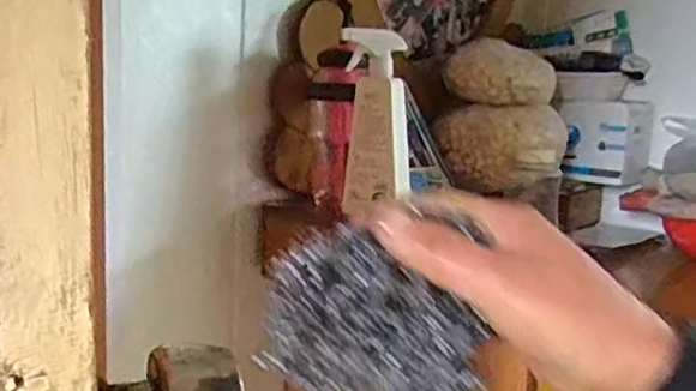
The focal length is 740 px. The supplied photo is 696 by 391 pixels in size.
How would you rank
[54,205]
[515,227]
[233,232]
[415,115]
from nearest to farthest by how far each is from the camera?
[54,205], [515,227], [233,232], [415,115]

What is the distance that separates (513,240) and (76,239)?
17.2 cm

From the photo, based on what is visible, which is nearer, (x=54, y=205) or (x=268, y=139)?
(x=54, y=205)

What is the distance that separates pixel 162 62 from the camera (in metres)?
0.91

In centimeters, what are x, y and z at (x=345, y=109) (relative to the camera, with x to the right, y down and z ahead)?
(-0.4, -12.0, 103.2)

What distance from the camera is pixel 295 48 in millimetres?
1057

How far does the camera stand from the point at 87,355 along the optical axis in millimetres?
240

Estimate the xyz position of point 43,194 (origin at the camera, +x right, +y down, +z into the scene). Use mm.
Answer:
(-93, 0, 226)

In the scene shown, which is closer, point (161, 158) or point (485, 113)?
point (161, 158)

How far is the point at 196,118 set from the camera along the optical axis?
973 mm

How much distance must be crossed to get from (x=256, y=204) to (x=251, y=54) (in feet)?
0.70

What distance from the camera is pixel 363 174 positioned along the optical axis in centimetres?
96.0

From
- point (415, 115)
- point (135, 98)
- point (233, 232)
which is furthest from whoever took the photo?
point (415, 115)

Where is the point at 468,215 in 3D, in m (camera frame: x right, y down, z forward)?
(0.052, 0.009, 0.320)

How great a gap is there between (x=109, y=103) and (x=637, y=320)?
71.6cm

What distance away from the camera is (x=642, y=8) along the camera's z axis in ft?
5.91

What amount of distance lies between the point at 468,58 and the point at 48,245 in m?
1.09

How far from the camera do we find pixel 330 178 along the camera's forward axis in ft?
3.48

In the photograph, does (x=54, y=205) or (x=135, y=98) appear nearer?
(x=54, y=205)

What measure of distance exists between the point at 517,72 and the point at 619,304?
3.348 feet

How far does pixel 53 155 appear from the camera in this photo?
0.737 ft

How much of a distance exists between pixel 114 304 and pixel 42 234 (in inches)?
27.59

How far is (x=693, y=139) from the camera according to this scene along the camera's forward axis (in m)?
1.38
